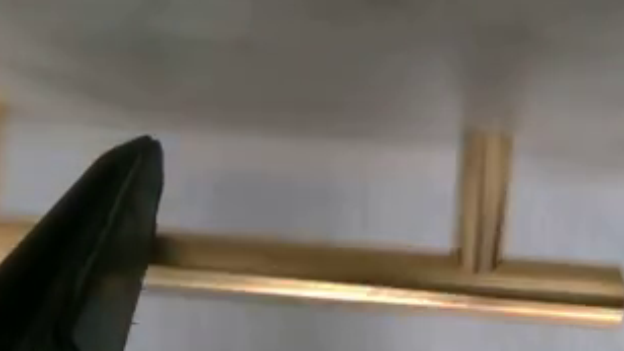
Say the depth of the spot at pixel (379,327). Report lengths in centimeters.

approximately 50.4cm

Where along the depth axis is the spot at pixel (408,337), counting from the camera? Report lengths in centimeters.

approximately 49.9cm

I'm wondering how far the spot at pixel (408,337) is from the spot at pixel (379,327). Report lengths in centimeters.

approximately 2.3cm

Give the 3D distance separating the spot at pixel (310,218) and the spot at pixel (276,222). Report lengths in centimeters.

approximately 2.7cm

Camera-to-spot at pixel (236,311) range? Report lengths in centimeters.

approximately 52.1cm

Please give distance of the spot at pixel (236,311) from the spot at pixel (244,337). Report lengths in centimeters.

approximately 2.1cm

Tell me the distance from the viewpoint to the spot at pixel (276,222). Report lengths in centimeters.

approximately 51.7cm

